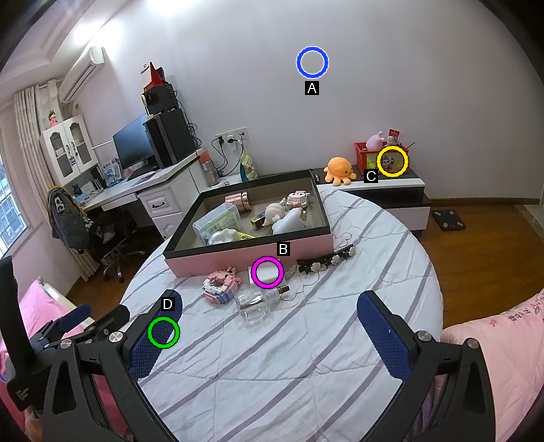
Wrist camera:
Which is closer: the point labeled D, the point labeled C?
the point labeled D

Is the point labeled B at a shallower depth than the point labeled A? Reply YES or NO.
YES

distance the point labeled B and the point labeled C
119.9 cm

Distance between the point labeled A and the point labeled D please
148.6 cm

